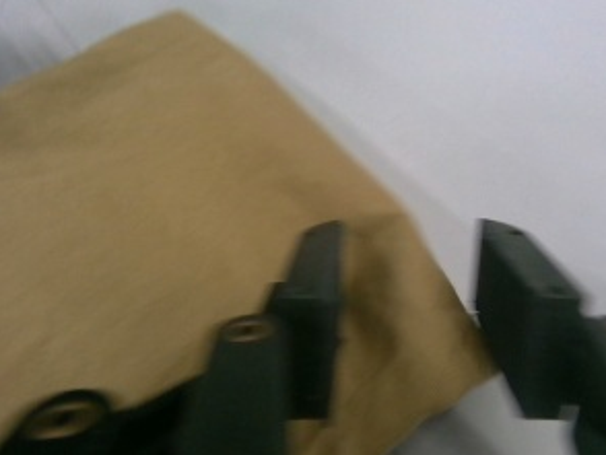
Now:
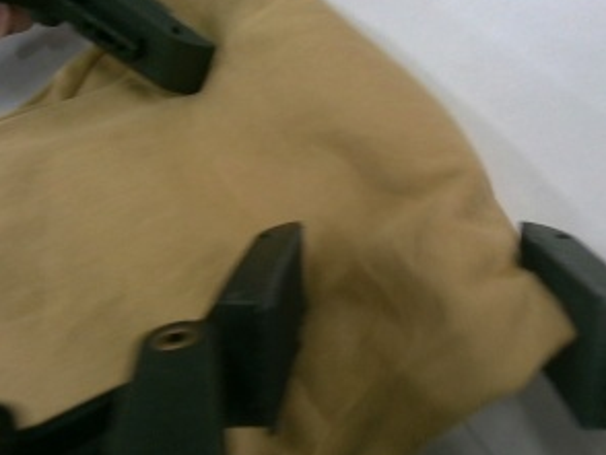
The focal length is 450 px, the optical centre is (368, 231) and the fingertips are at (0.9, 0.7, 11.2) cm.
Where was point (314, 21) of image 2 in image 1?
[255, 84]
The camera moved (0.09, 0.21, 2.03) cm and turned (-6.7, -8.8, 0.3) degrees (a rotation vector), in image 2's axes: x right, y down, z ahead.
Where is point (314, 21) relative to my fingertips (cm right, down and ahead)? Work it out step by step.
Same point in image 1: (255, 84)
Lens distortion: small
Corrected for the turn = (255, 84) rotated by (6.7, 8.8, -0.3) degrees = (322, 28)
Disparity in x = 322 − 314 = 8 px, too small to triangulate
Estimated depth ≈ 15.3 cm
Right of the camera = (x − centre x) × depth ÷ focal length = (314 − 368) × 15.3 ÷ 450 = -1.8 cm
Down from the camera = (y − centre y) × depth ÷ focal length = (21 − 231) × 15.3 ÷ 450 = -7.1 cm
From the fingertips = (right, down, depth) − fingertips = (-1.8, -7.1, 15.3) − (0.9, 0.7, 11.2) = (-2.7, -7.8, 4.1) cm
Between the fingers? no
